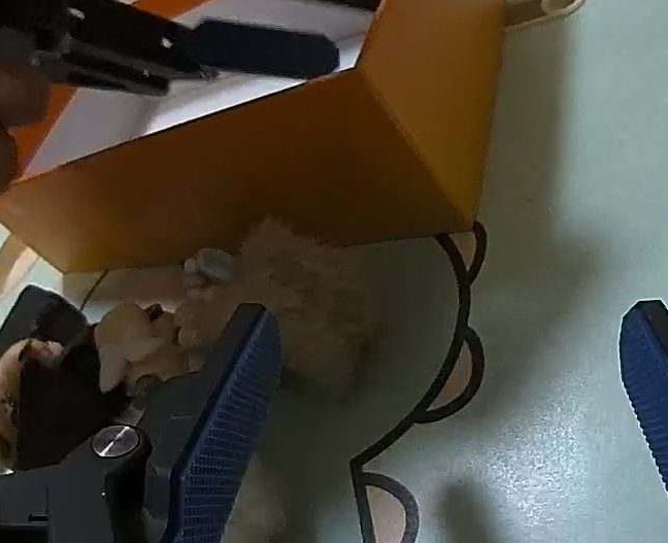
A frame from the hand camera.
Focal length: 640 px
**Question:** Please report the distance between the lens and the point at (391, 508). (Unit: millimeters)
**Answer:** 156 mm or so.

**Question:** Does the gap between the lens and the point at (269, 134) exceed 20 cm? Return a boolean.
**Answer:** false

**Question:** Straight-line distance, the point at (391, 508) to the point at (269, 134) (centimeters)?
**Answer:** Looks like 10.5 cm.

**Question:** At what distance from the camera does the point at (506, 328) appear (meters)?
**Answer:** Maybe 0.167 m.

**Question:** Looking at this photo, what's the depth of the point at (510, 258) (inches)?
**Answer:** The depth is 7.1 in.

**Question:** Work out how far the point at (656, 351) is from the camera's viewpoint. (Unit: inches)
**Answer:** About 3.7 in from the camera.

